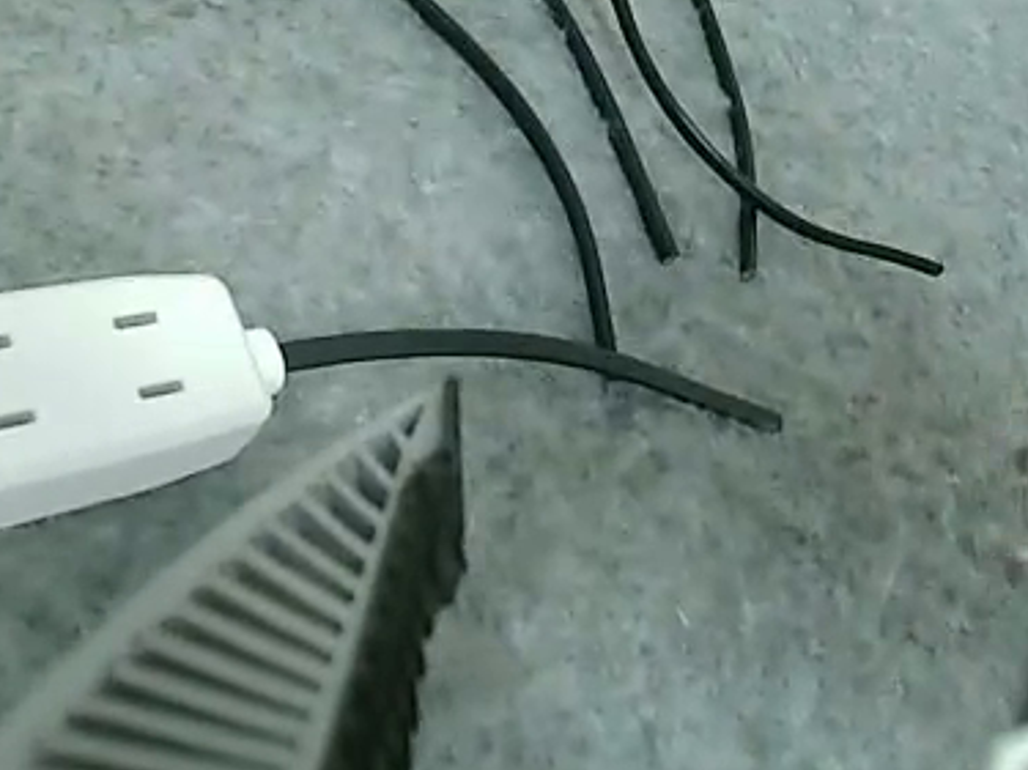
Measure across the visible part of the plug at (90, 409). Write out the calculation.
Actual size: about 3.3 cm
Opposite edges: (58, 286), (114, 498)
Apparent size = sqrt((114 - 58)^2 + (498 - 286)^2) = 219 px
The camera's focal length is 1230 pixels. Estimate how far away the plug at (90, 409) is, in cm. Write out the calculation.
Depth = focal length * actual size / apparent size = 1230 * 3.3 / 219 = 18.5 cm
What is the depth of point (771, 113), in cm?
36.9
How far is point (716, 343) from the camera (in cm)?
29.8
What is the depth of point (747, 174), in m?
0.34
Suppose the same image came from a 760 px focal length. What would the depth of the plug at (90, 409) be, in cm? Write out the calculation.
Depth = focal length * actual size / apparent size = 760 * 3.3 / 219 = 11.5 cm
